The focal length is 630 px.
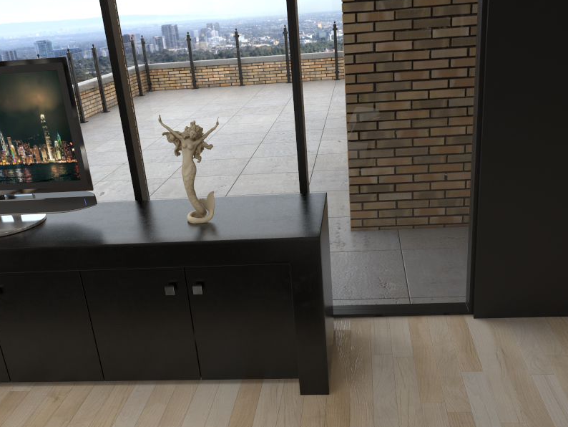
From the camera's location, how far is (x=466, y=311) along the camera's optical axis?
10.9 feet

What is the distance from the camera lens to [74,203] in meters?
2.89

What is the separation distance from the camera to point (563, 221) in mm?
3055

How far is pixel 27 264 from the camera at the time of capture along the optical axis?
8.72ft

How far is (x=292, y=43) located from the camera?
9.80 feet

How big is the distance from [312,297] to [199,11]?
57.0 inches

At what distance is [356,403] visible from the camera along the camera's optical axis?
8.62ft

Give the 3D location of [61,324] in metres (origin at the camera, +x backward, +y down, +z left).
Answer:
(-2.84, 0.50, 1.01)

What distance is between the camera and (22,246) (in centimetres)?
265

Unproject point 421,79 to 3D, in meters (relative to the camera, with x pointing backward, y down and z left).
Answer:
(-3.03, -0.62, -0.65)

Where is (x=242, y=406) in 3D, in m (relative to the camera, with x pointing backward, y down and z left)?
(-2.68, 0.84, 0.18)

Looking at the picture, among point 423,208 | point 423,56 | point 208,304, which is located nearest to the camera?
point 208,304

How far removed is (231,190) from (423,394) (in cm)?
141

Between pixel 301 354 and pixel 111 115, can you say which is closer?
pixel 301 354

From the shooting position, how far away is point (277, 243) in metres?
2.51

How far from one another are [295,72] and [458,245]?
120 cm

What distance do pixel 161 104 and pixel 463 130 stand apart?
1.48 m

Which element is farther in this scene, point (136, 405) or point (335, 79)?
point (335, 79)

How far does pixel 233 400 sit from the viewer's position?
2.72 meters

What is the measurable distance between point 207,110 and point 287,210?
0.71 meters

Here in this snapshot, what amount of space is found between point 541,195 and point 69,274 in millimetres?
2215

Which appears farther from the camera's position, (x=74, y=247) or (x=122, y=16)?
(x=122, y=16)

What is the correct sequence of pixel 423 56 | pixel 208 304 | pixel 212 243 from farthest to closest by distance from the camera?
1. pixel 423 56
2. pixel 208 304
3. pixel 212 243
